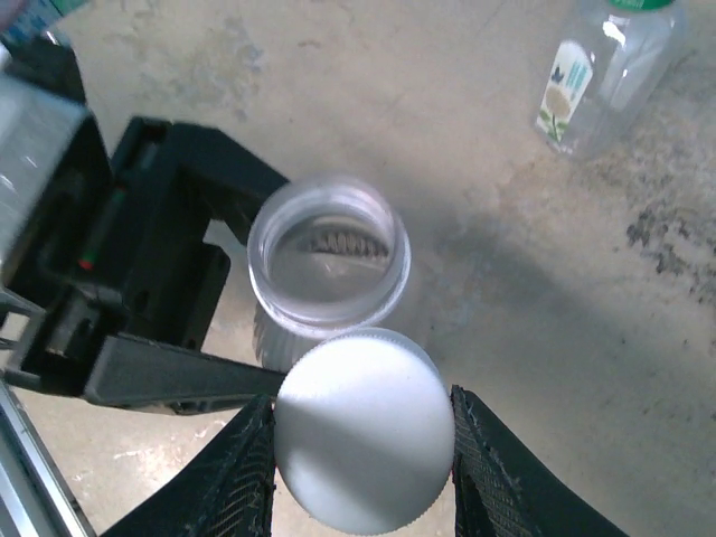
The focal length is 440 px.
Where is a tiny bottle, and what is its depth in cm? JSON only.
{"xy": [620, 45], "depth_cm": 24.9}
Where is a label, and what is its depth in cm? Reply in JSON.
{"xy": [573, 72], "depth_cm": 27.3}
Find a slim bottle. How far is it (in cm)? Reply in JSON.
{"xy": [329, 220], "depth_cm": 10.5}
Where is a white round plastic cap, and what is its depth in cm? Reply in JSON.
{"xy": [364, 413], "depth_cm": 8.7}
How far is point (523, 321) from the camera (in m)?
0.287
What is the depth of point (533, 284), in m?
0.297
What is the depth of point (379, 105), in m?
0.377
